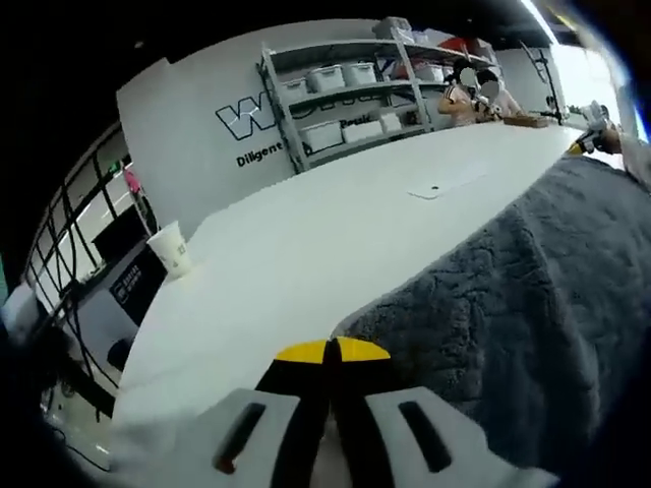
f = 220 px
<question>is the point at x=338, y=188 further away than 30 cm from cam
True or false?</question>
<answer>True.</answer>
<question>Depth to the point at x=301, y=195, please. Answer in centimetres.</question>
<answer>47.2 cm.</answer>
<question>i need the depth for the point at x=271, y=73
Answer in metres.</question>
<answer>1.369 m.</answer>
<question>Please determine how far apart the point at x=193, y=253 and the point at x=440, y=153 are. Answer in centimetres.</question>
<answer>62.8 cm.</answer>
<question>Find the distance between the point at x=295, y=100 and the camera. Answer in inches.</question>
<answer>62.5 in.</answer>
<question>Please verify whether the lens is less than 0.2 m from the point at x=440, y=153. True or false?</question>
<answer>False.</answer>
